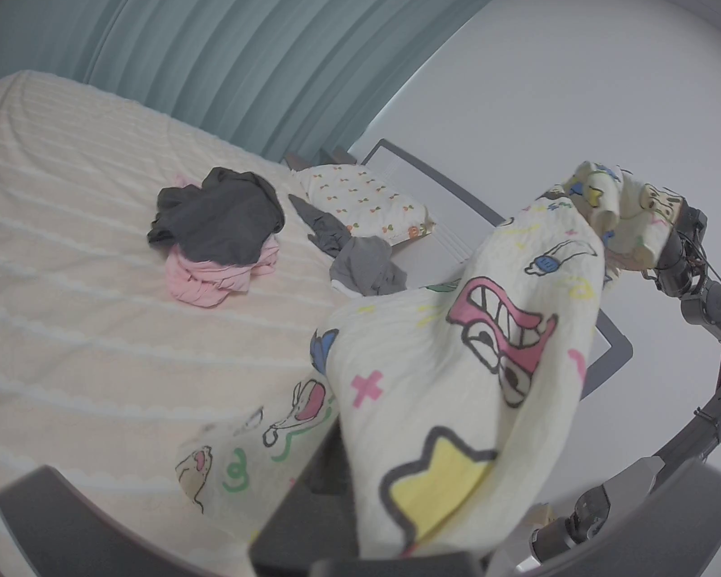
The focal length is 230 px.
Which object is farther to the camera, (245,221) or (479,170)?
(479,170)

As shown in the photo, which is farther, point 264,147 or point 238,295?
point 264,147

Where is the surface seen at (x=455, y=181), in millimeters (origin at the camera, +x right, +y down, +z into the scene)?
(389, -440, 861)

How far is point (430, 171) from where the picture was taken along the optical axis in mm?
941

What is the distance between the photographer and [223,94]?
3.056 ft

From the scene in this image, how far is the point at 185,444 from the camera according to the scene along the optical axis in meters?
0.187

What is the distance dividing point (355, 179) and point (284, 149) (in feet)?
2.332

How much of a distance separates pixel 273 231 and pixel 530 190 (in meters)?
0.812

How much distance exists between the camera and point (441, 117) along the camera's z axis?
38.52 inches

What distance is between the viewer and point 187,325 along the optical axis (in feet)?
0.937

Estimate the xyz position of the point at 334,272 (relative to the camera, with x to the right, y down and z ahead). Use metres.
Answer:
(-0.077, -0.048, 0.677)

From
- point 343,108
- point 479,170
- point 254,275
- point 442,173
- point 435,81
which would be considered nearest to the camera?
point 254,275

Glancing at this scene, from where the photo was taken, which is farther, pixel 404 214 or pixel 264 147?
pixel 264 147

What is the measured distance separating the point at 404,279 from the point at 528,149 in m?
0.689

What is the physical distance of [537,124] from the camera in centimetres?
63.4

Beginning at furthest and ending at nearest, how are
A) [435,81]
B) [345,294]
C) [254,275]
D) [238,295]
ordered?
[435,81]
[345,294]
[254,275]
[238,295]

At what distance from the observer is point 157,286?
0.286 meters

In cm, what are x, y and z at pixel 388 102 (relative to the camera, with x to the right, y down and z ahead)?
(18.2, -127.2, 132.1)

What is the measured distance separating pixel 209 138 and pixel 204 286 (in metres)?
0.914

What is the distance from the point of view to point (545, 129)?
609 mm

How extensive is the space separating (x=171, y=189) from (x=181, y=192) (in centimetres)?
5.9

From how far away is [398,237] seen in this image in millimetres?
857

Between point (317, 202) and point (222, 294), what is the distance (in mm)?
685
